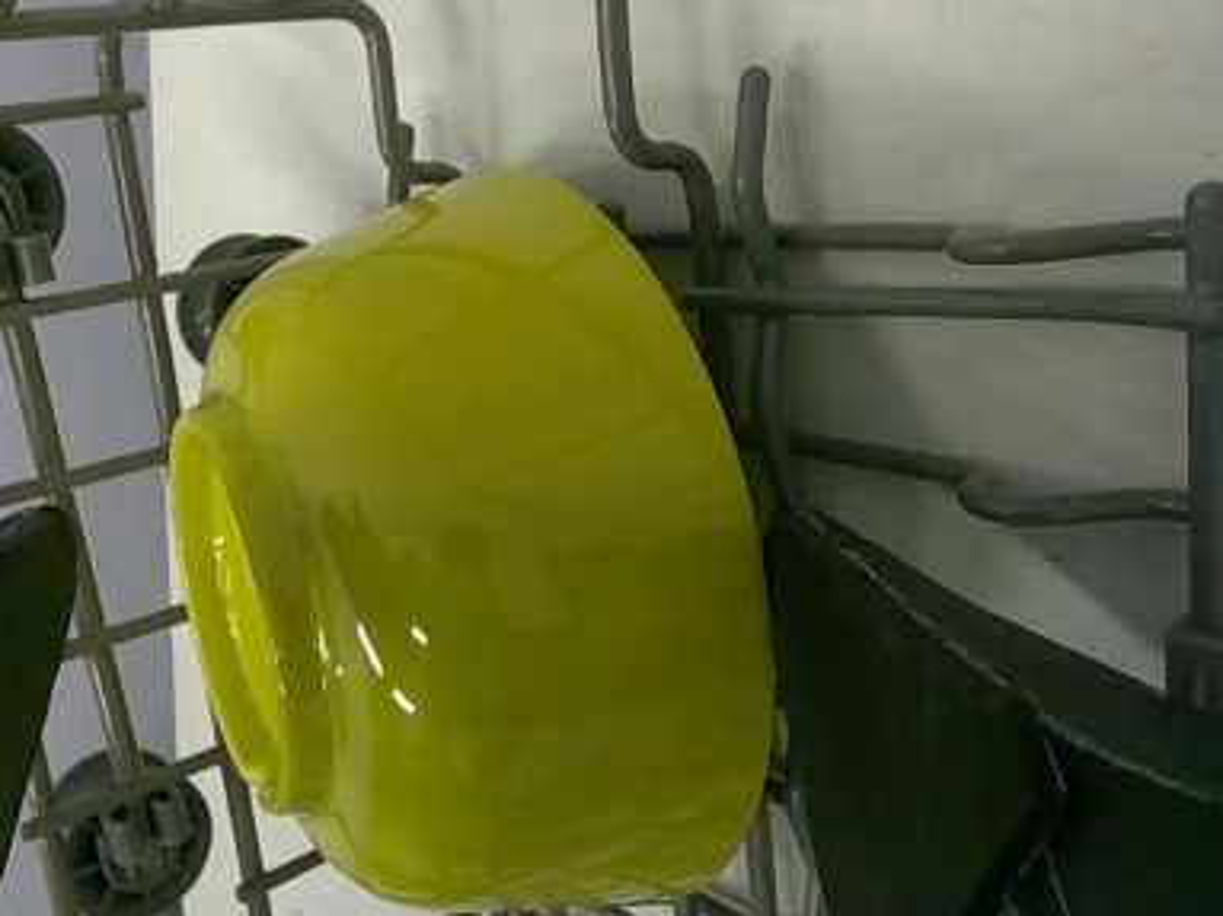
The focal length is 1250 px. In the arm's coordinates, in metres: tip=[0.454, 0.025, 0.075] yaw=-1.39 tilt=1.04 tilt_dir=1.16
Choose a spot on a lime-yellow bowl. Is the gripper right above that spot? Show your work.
Lime-yellow bowl: pixel (467, 525)
Where the gripper would land: (408, 598)
Error right in the picture ≈ 0.021 m
Error up in the picture ≈ 0.019 m
Picture right, in the arm's axes = (cos(yaw), sin(yaw)) = (cos(-1.39), sin(-1.39)) = (0.180, -0.984)
Picture up, in the arm's axes = (-sin(yaw), cos(yaw)) = (0.984, 0.180)
Move = error right · picture right + error up · picture up = 0.021 · (0.180, -0.984) + 0.019 · (0.984, 0.180) = (0.022, -0.017) m
Goal = tip + move = (0.454, 0.025) + (0.022, -0.017) = (0.476, 0.008) m
Distance to move = √(0.022² + (-0.017)²) = 0.028 m
Lined up (within 0.02 m)? 0.028 ≥ 0.02, so no
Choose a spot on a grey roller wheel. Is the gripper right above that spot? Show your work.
Grey roller wheel: pixel (142, 853)
Where the gripper would land: (408, 598)
Error right in the picture ≈ -0.066 m
Error up in the picture ≈ -0.075 m
Picture right, in the arm's axes = (cos(yaw), sin(yaw)) = (cos(-1.39), sin(-1.39)) = (0.180, -0.984)
Picture up, in the arm's axes = (-sin(yaw), cos(yaw)) = (0.984, 0.180)
Move = error right · picture right + error up · picture up = -0.066 · (0.180, -0.984) + (-0.075) · (0.984, 0.180) = (-0.086, 0.051) m
Goal = tip + move = (0.454, 0.025) + (-0.086, 0.051) = (0.368, 0.076) m
Distance to move = √((-0.086)² + 0.051²) = 0.100 m
Lined up (within 0.02 m)? 0.100 ≥ 0.02, so no
